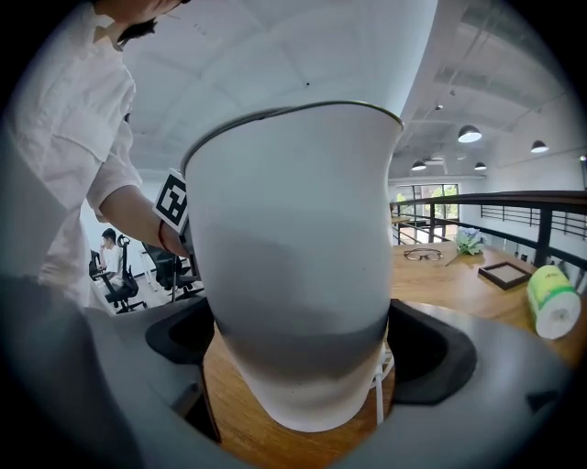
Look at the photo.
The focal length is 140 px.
[INFO] distance from camera to point <193, 232>: 6.3 centimetres
[INFO] point <397, 278> camera depth: 32.1 centimetres
[INFO] point <414, 176> ↔ point <218, 219> distance: 634.6 centimetres
[INFO] depth of point <414, 176>: 399.9 centimetres
[INFO] camera depth of point <218, 219>: 5.3 centimetres
[INFO] viewer distance to point <237, 198>: 5.0 centimetres
